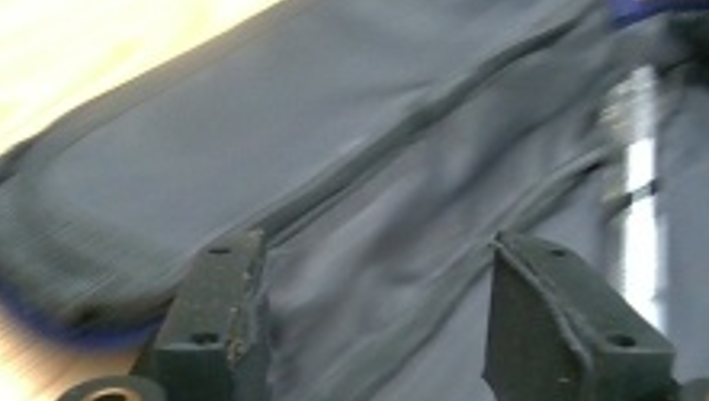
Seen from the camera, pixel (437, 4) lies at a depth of 23.3 cm.
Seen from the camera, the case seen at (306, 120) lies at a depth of 19.3 cm.
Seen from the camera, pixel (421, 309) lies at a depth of 17.6 cm.
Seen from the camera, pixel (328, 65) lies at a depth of 21.6 cm.
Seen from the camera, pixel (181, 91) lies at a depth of 21.4 cm.
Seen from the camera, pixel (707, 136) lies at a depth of 23.1 cm.
